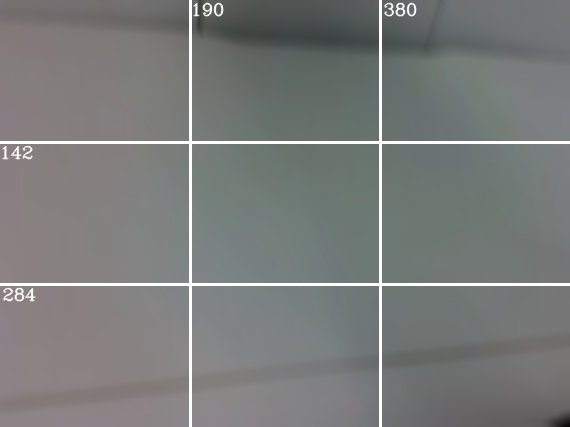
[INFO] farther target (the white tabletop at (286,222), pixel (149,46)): pixel (149,46)
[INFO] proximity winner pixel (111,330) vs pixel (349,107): pixel (111,330)
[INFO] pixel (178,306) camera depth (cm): 34.0
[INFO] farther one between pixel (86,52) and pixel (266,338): pixel (86,52)
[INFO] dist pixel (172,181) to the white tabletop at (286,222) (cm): 10.4
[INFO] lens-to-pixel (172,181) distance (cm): 45.5
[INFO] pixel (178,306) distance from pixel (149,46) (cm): 47.1
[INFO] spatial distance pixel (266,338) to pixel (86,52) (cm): 47.6
